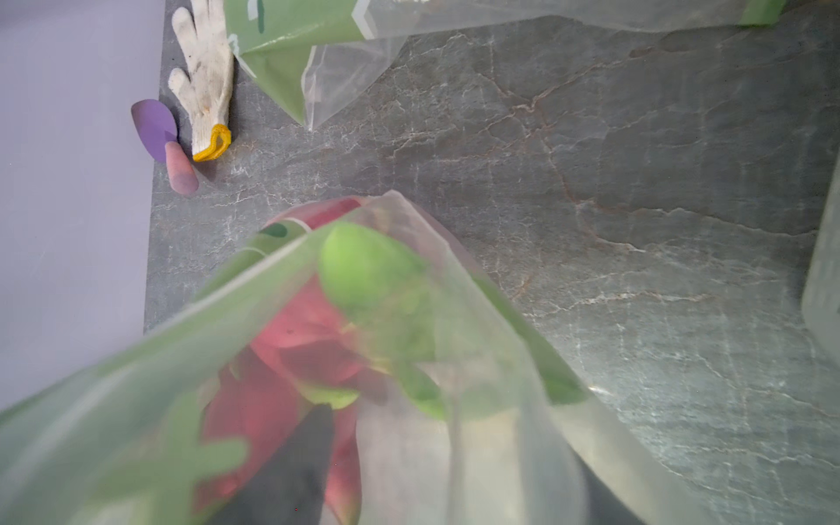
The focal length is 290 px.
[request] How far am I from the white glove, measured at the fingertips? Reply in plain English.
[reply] The white glove is 42.4 centimeters away.
